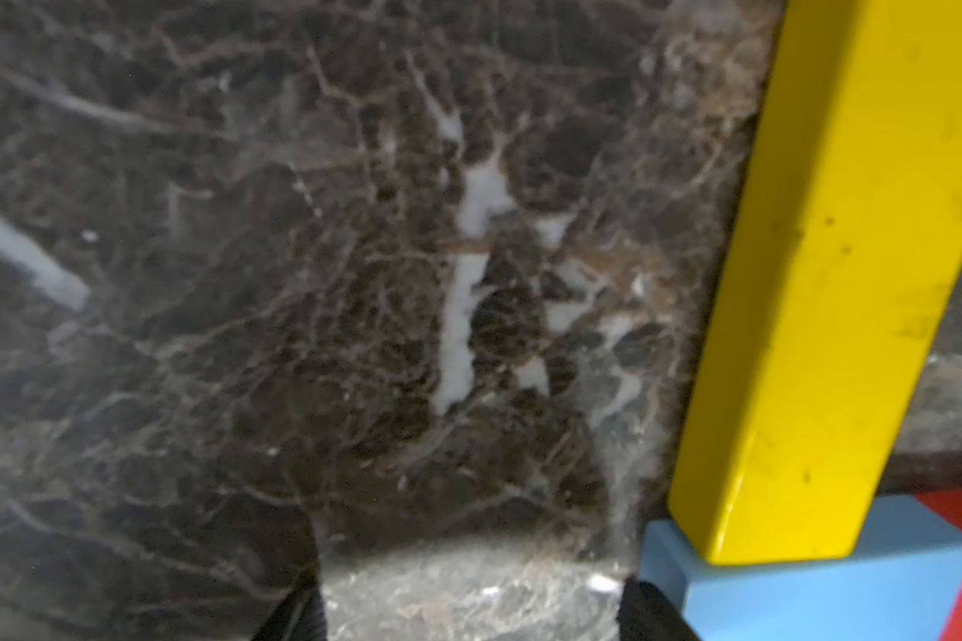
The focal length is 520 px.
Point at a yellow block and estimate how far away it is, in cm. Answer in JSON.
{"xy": [925, 1], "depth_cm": 6.3}
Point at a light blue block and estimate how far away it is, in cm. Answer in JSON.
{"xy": [790, 623], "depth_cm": 9.4}
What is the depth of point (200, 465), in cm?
8.1
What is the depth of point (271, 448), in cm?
8.3
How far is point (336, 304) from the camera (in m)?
0.077
